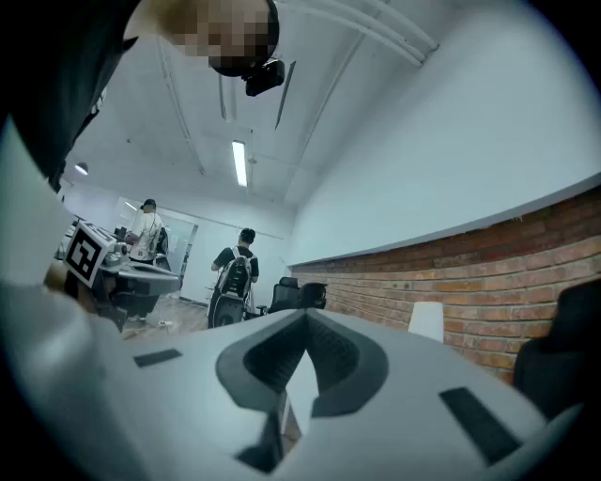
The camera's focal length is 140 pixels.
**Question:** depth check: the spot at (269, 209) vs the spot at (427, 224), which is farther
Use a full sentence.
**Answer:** When the spot at (269, 209) and the spot at (427, 224) are compared by camera distance, the farther is the spot at (269, 209).

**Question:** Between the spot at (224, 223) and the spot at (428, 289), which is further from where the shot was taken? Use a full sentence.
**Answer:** Out of the spot at (428, 289) and the spot at (224, 223), the one further from the camera is the spot at (224, 223).

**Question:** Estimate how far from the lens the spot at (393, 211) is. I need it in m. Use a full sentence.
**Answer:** The camera sees the spot at (393, 211) at a depth of 0.77 m.

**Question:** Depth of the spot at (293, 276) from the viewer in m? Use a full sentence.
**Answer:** The camera sees the spot at (293, 276) at a depth of 3.47 m.

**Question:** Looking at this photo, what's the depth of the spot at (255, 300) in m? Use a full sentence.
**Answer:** The range from the camera to the spot at (255, 300) is 3.50 m.

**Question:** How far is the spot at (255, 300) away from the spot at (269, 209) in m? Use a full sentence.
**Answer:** The spot at (269, 209) lies at a distance from the spot at (255, 300) of about 2.63 m.

